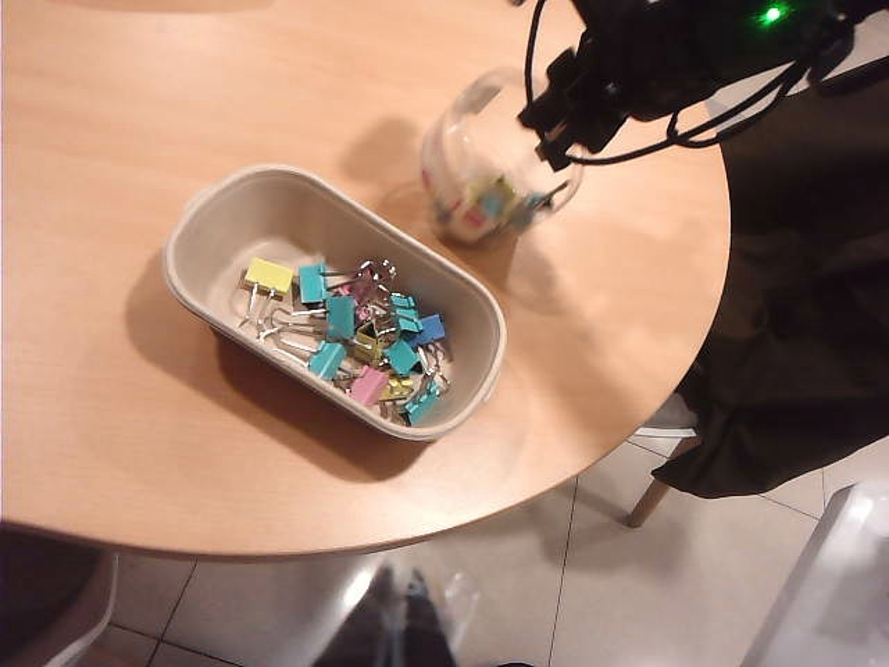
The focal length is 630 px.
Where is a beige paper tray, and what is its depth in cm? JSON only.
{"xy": [270, 211], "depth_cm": 38.2}
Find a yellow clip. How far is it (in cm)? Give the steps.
Pixel: (272, 277)
Opposite edges: (247, 268), (290, 283)
Size in the image = √((290 - 247)² + (283 - 268)²) = 46 px
Physical size ≈ 2.6 cm
Depth = focal length · physical size / size in the image = 630 · 2.6 / 46 = 35.6 cm
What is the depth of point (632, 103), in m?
0.346
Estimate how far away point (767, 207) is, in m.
0.786
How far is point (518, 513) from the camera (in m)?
1.156
